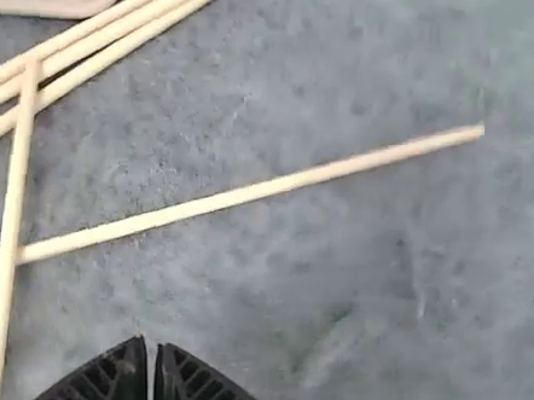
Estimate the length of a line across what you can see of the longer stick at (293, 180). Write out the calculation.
Actual size: about 19.5 cm
Endpoints: (19, 256), (483, 128)
Size in the image = sqrt((483 - 19)^2 + (256 - 128)^2) = 481 px
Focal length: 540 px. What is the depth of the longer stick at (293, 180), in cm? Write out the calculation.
Distance = focal length * actual size / size in the image = 540 * 19.5 / 481 = 21.9 cm
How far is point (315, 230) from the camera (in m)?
0.21
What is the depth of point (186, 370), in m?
0.13
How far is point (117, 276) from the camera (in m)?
0.20
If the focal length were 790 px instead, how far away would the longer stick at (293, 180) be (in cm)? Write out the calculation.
Distance = focal length * actual size / size in the image = 790 * 19.5 / 481 = 32.0 cm
